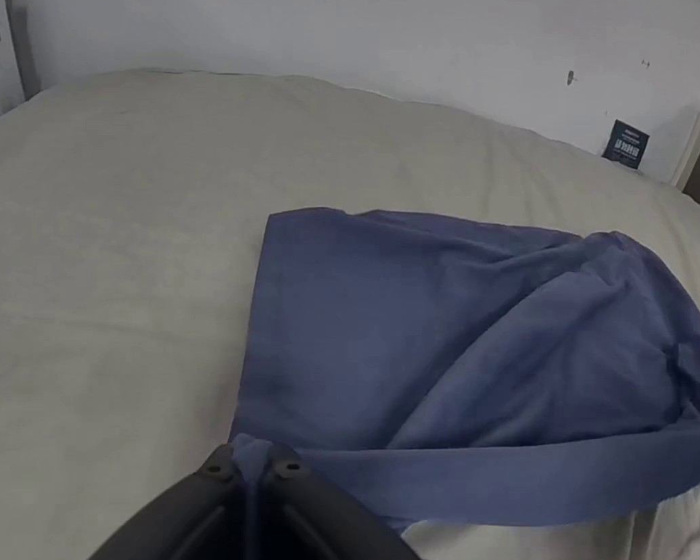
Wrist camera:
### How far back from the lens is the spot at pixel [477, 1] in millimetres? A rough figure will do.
810 millimeters

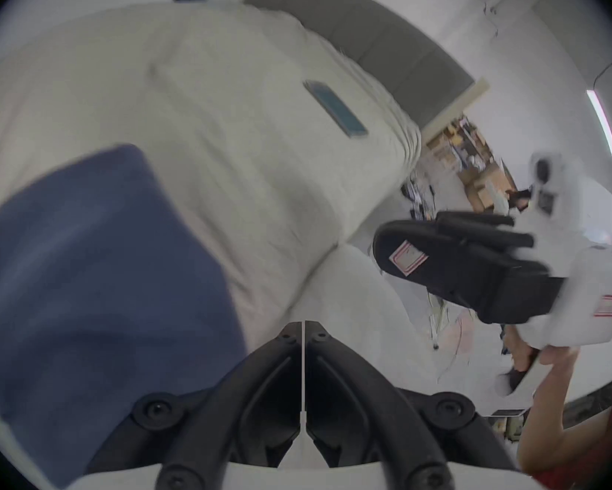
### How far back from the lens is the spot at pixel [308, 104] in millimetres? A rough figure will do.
331 millimeters

